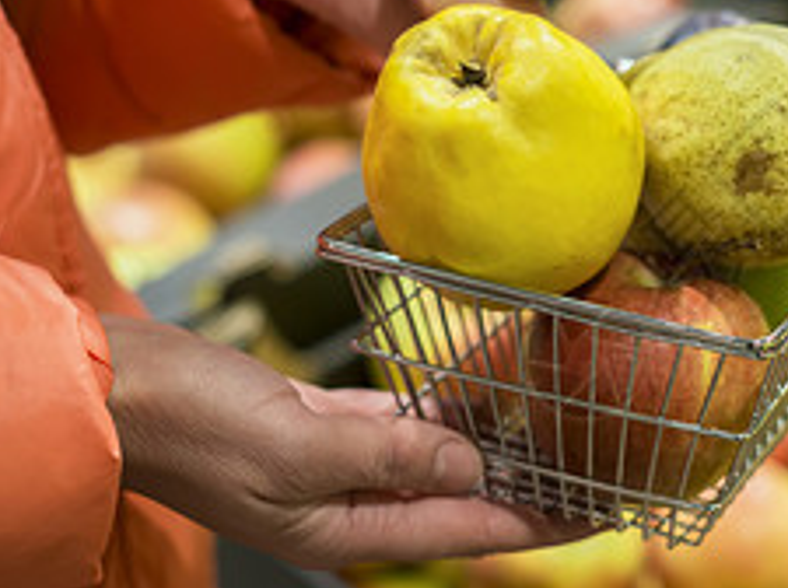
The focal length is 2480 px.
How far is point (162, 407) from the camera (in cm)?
66.9
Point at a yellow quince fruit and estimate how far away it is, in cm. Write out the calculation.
Location: (502, 152)
Edge pixels: (394, 43), (611, 257)
Span in pixels = sqrt((611 - 394)**2 + (257 - 43)**2) = 305 px
Physical span ~ 8.0 cm
Depth = focal length * physical span / span in pixels = 2480 * 8.0 / 305 = 65.0 cm
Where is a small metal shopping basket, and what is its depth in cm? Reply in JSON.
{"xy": [628, 362], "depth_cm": 69.1}
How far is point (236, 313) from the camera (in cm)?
103.9
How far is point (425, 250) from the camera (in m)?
0.662
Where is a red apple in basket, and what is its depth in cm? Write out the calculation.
Location: (646, 383)
Edge pixels: (537, 453), (758, 309)
Span in pixels = sqrt((758 - 537)**2 + (453 - 309)**2) = 264 px
Physical span ~ 7.3 cm
Depth = focal length * physical span / span in pixels = 2480 * 7.3 / 264 = 68.6 cm
